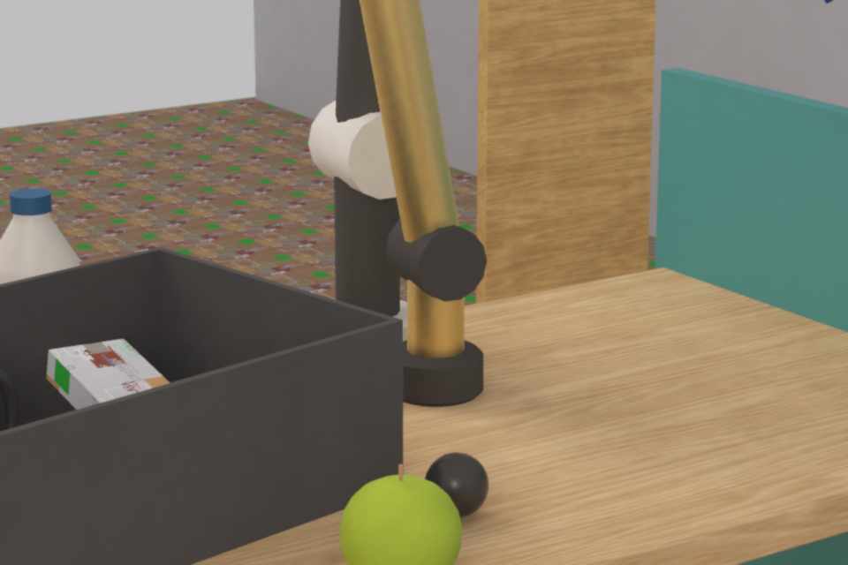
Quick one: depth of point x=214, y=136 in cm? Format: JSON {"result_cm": 618}
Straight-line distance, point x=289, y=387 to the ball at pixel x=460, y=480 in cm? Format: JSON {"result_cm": 13}
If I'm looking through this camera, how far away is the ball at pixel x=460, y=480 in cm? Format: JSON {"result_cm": 140}
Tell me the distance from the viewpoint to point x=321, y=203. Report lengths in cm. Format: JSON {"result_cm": 542}
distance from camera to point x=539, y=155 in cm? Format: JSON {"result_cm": 406}
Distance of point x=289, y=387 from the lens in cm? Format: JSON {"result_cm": 138}
